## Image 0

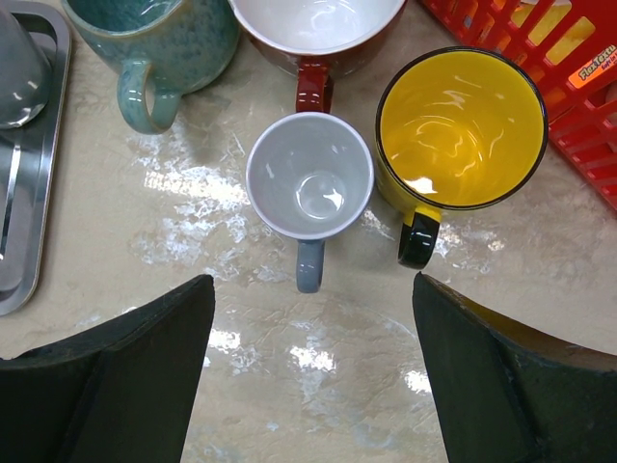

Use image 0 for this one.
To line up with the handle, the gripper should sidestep left.
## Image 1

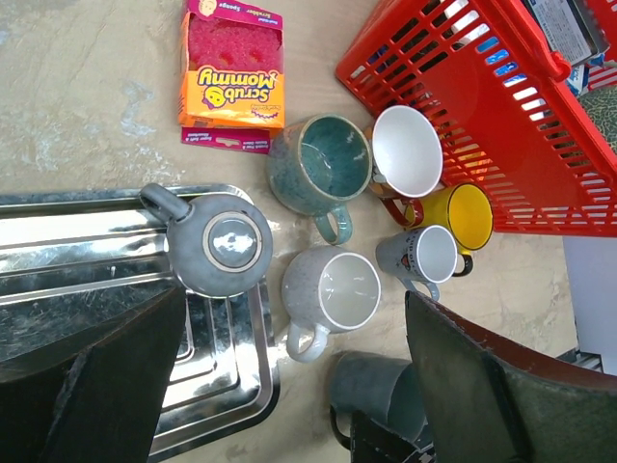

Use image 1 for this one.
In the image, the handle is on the left.
